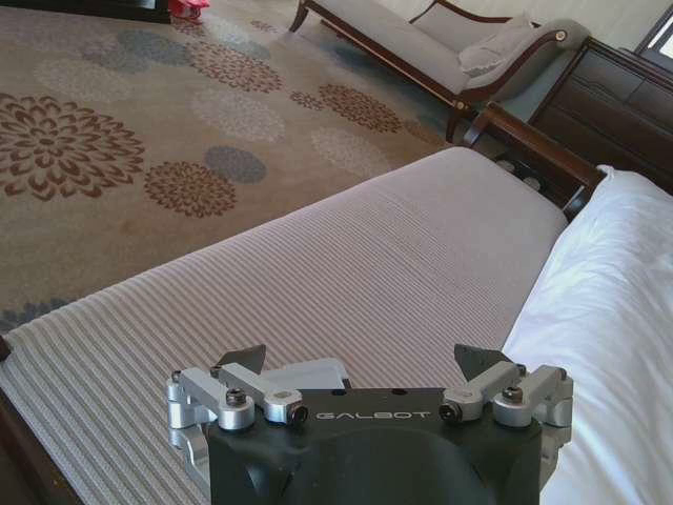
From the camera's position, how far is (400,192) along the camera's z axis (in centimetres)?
99.8

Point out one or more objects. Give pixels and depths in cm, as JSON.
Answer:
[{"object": "striped bench", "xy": [347, 274], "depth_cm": 70.2}]

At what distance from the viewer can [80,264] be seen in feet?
3.43

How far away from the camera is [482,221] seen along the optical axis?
1.05m

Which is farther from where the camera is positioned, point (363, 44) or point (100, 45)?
point (363, 44)

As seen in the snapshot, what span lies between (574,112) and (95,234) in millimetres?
2674

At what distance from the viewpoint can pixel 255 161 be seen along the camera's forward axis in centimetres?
168.9

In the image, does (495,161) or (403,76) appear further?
(403,76)

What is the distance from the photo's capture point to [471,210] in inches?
42.16

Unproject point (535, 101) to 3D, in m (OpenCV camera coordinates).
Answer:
(1.409, -1.110, 2.926)

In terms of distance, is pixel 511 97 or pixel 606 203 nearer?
pixel 606 203

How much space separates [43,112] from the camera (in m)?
1.40

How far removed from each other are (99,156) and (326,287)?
109.7cm

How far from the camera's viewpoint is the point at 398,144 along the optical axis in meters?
2.41

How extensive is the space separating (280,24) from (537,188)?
2264 mm

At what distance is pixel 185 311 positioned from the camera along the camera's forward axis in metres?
0.53

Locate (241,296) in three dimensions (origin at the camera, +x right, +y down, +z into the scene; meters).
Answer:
(-0.135, 0.054, 0.583)

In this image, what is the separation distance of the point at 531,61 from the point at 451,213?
1941 millimetres
